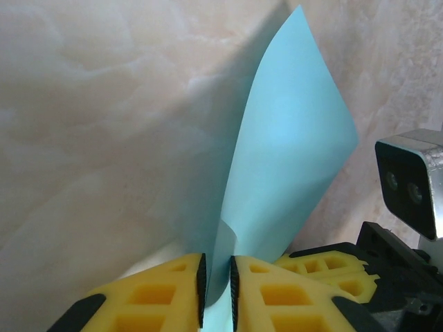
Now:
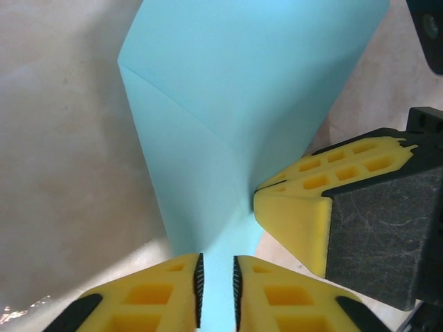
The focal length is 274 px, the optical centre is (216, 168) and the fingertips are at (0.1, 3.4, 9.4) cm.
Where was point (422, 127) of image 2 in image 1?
[374, 245]
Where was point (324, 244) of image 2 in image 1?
out of view
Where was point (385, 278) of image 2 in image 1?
out of view
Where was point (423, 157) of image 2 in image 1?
[386, 292]
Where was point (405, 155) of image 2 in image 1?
[371, 285]
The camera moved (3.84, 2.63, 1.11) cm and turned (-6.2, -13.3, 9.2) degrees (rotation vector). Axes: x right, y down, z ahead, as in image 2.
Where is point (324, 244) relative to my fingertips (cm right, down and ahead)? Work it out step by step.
Same point in image 1: out of view, so can't triangulate
Estimated depth ~ 9.9 cm
Right of the camera = (x - centre x) * depth / focal length = (324 - 216) * 9.9 / 274 = 3.9 cm
Down from the camera = (y - centre y) * depth / focal length = (244 - 168) * 9.9 / 274 = 2.7 cm
From the fingertips = (right, down, depth) - fingertips = (3.9, 2.7, 9.9) - (0.1, 3.4, 9.4) = (3.8, -0.7, 0.5) cm
Between the fingers? maybe
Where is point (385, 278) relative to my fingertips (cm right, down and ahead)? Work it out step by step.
Same point in image 1: out of view, so can't triangulate
Estimated depth ~ 9.8 cm
Right of the camera = (x - centre x) * depth / focal length = (385 - 216) * 9.8 / 274 = 6.0 cm
Down from the camera = (y - centre y) * depth / focal length = (278 - 168) * 9.8 / 274 = 3.9 cm
From the fingertips = (right, down, depth) - fingertips = (6.0, 3.9, 9.8) - (0.1, 3.4, 9.4) = (5.9, 0.5, 0.4) cm
Between the fingers? no
